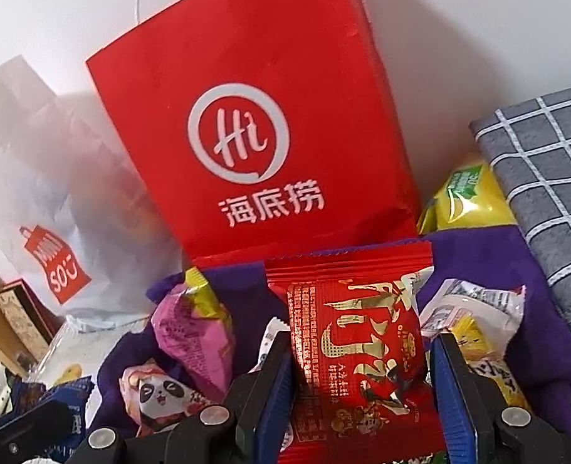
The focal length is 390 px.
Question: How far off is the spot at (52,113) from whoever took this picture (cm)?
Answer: ~33.8 cm.

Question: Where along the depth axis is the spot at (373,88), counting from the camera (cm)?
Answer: ~25.0 cm.

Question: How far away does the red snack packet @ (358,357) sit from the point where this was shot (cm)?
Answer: ~10.1 cm.

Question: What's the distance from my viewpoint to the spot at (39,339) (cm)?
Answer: ~72.0 cm.

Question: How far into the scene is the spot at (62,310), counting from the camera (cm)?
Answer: ~42.4 cm.

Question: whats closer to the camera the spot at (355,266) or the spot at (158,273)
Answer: The spot at (355,266).

